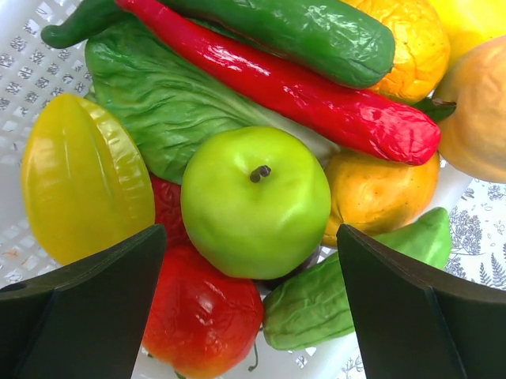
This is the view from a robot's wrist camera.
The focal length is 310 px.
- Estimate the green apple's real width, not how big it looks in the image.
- 7 cm
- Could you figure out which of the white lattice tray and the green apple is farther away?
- the white lattice tray
